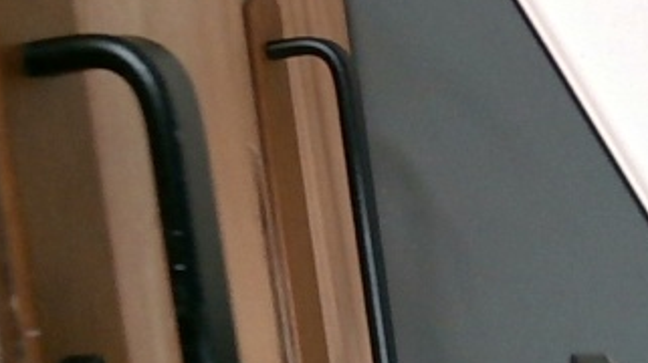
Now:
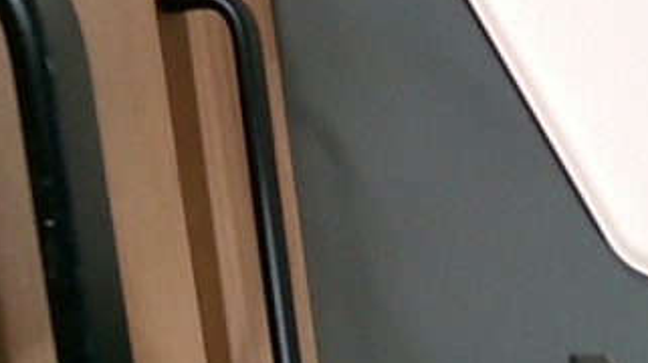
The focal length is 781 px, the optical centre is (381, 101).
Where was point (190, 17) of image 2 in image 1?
[290, 63]
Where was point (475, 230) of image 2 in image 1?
[549, 256]
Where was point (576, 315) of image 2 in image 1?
out of view
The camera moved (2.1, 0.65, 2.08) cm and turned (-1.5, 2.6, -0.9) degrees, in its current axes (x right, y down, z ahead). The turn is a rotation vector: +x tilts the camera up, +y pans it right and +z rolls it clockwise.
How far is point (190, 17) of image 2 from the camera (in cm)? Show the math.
In image 1: (290, 63)
Lens distortion: small
Corrected for the turn = (290, 63) rotated by (1.5, -2.6, 0.9) degrees = (254, 40)
Shift in x = 254 - 190 = 64 px
Pixels from centre = 254 - 381 = -127 px
Depth = (focal length * move right - pixels from centre * move ahead) / shift = (781 * 2.1 - (-127) * 2.08) / 64 = (1640.1 - (-264.16)) / 64 = 1904.26 / 64 = 29.8 cm
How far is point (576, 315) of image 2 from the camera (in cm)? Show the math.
In image 1: out of view, so can't triangulate
Estimated depth: about 38.5 cm
